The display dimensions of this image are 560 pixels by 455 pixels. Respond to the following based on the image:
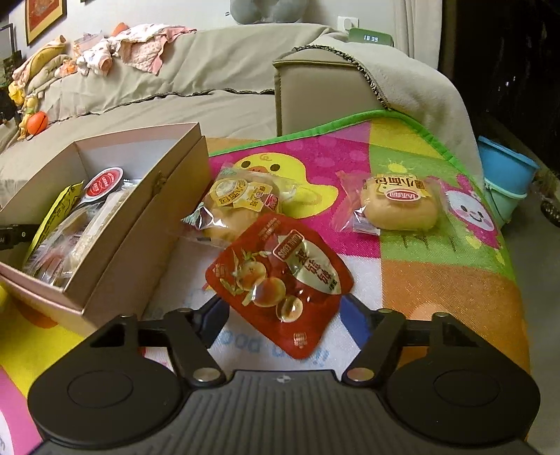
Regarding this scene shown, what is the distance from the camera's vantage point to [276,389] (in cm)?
5.3

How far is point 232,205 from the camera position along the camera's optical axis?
185 mm

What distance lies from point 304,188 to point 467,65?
0.641 metres

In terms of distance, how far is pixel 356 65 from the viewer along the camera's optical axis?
26.4 cm

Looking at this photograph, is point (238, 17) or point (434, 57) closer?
point (434, 57)

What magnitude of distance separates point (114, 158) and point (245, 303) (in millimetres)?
251

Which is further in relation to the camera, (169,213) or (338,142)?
(338,142)

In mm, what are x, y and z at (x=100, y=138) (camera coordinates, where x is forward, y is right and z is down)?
(237, -218, -119)

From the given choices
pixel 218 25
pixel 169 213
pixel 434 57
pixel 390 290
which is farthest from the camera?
pixel 218 25

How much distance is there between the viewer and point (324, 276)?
0.534ft

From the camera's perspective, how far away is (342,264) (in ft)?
0.581

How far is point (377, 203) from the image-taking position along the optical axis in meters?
0.199

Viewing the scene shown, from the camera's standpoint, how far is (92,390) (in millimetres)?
41

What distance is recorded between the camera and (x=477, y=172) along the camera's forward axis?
0.294 metres

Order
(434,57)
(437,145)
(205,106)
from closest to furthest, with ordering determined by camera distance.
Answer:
1. (437,145)
2. (434,57)
3. (205,106)

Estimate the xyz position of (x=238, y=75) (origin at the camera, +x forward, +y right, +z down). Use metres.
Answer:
(0.828, -0.172, -0.605)

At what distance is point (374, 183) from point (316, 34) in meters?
0.812

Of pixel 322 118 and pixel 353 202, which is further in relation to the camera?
pixel 322 118

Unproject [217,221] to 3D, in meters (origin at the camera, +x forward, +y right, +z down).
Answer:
(0.178, -0.047, -0.012)

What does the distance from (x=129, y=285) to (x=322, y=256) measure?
0.416 feet

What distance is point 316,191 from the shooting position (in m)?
0.259

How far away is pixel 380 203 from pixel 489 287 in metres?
0.121

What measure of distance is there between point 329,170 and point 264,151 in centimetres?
8.9
